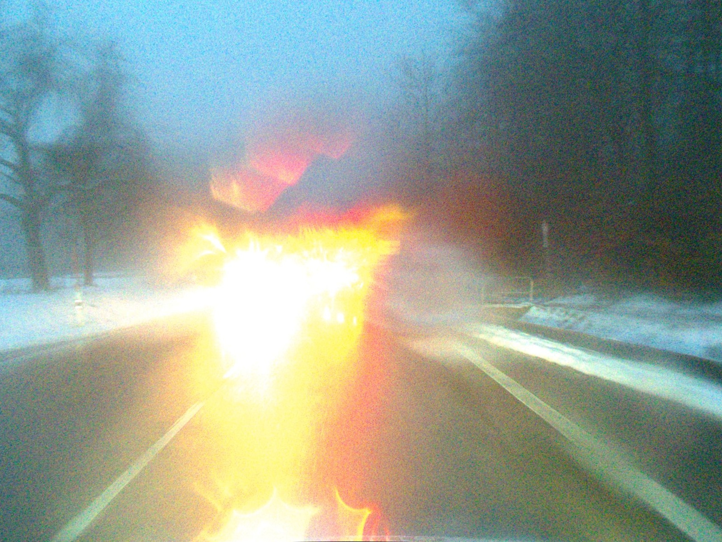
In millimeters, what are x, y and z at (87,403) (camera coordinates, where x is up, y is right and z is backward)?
(-1457, -3168, -8408)

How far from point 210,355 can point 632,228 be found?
15.3m

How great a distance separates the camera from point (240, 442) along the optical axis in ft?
20.8

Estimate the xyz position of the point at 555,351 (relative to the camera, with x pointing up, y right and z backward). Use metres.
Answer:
(-1.33, 3.37, -12.66)

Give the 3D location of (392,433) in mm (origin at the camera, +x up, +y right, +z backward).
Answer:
(-1455, 300, -6872)

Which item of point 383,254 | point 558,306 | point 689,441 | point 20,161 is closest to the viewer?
point 689,441

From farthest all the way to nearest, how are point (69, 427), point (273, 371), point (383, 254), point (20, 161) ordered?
point (383, 254)
point (20, 161)
point (273, 371)
point (69, 427)

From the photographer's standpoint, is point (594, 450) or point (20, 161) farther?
point (20, 161)

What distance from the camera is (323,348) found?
14248 mm

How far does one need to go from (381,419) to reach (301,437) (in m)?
1.00

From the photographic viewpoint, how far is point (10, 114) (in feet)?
84.8

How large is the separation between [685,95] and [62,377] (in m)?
14.6

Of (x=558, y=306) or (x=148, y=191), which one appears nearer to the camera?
(x=558, y=306)

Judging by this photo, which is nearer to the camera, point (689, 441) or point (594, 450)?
point (594, 450)

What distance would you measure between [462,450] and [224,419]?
2632 mm

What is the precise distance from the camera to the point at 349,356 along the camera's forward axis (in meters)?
12.7

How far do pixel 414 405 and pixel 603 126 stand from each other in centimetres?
1775

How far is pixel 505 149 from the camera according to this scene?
1067 inches

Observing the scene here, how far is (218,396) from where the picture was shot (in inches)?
345

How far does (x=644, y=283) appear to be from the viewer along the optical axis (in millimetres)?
22712

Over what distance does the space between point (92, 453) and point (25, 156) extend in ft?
73.8

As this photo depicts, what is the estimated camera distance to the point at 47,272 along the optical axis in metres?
26.0

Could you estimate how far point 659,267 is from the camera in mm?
20210
